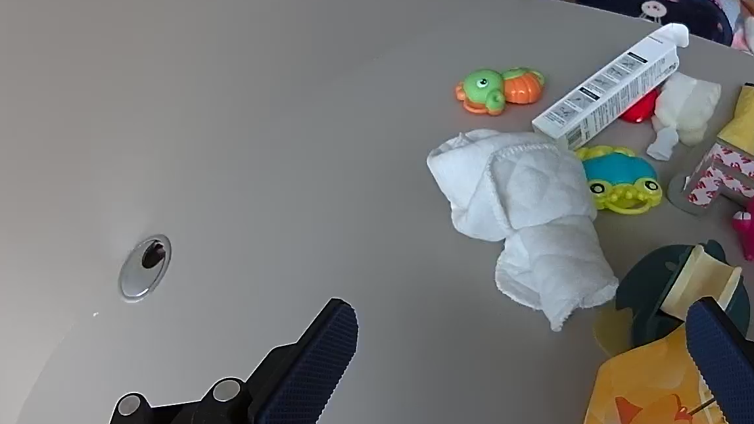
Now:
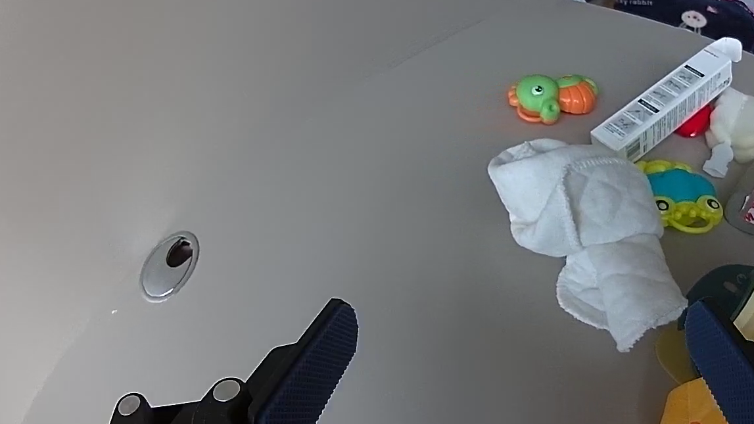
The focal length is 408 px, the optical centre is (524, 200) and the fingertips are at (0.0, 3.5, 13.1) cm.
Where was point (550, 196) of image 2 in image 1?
[478, 182]
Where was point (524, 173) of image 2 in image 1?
[456, 162]
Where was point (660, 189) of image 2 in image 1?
[596, 173]
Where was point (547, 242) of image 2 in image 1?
[479, 227]
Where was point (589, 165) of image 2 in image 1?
[517, 152]
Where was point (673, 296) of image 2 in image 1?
[601, 274]
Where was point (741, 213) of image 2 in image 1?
[684, 194]
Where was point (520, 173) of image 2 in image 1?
[453, 162]
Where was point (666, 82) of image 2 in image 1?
[608, 69]
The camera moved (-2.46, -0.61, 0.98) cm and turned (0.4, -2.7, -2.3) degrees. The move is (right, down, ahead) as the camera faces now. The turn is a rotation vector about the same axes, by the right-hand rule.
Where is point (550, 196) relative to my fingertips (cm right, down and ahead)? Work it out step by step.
Same point in image 1: (478, 182)
Lens distortion: small
Corrected for the turn = (478, 182) rotated by (-0.4, 2.7, 2.3) degrees = (498, 183)
Shift in x = 498 - 550 = -52 px
Pixels from centre = 498 - 524 = -26 px
Depth = (focal length * move right - pixels from centre * move ahead) / shift = (408 * (-2.46) - (-26) * 0.98) / (-52) = (-1003.68 - (-25.48)) / (-52) = -978.2 / (-52) = 18.8 cm
Right of the camera = (x - centre x) * depth / focal length = (550 - 524) * 18.8 / 408 = 1.2 cm
Down from the camera = (y - centre y) * depth / focal length = (196 - 200) * 18.8 / 408 = -0.2 cm
Offset = (right, down, depth) - fingertips = (1.2, -0.2, 18.8) - (0.0, 3.5, 13.1) = (1.2, -3.7, 5.7) cm
Would closing now pinch that exact spot? no
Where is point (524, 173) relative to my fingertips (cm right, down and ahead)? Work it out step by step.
Same point in image 1: (456, 162)
Lens distortion: small
Corrected for the turn = (456, 162) rotated by (-0.4, 2.7, 2.3) degrees = (477, 163)
Shift in x = 477 - 524 = -47 px
Pixels from centre = 477 - 524 = -47 px
Depth = (focal length * move right - pixels from centre * move ahead) / shift = (408 * (-2.46) - (-47) * 0.98) / (-47) = (-1003.68 - (-46.06)) / (-47) = -957.62 / (-47) = 20.4 cm
Right of the camera = (x - centre x) * depth / focal length = (524 - 524) * 20.4 / 408 = 0.0 cm
Down from the camera = (y - centre y) * depth / focal length = (173 - 200) * 20.4 / 408 = -1.3 cm
Offset = (right, down, depth) - fingertips = (0.0, -1.3, 20.4) - (0.0, 3.5, 13.1) = (0.0, -4.8, 7.3) cm
Would closing now pinch that exact spot? no
